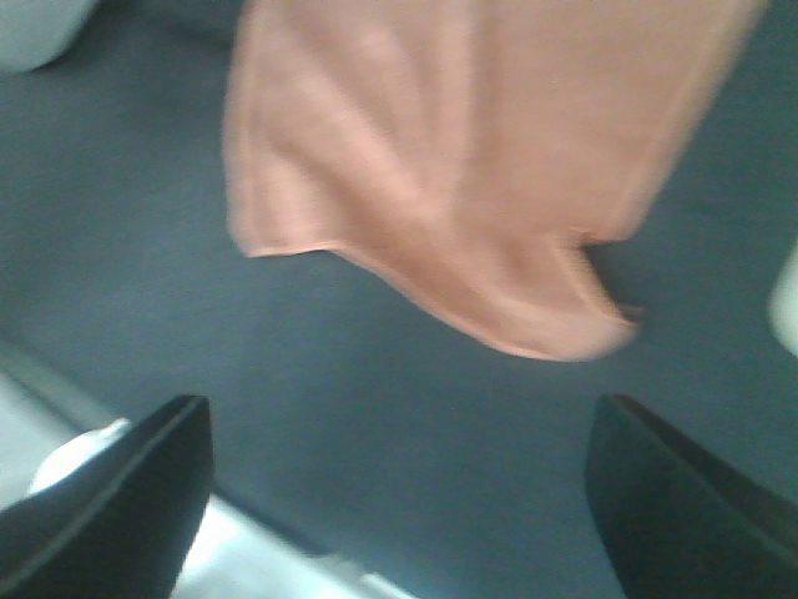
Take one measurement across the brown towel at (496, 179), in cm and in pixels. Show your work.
Actual span ≈ 29.5 cm
Edges: (230, 179), (661, 179)
Apparent span = 661 − 230 = 431 px
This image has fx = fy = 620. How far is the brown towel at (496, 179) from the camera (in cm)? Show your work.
Distance = focal length × actual span / apparent span = 620 × 29.5 / 431 = 42.4 cm
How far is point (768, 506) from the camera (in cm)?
7.7
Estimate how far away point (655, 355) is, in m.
0.38
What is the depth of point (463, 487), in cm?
40.4
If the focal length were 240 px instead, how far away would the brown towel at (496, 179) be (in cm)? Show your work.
Distance = focal length × actual span / apparent span = 240 × 29.5 / 431 = 16.4 cm
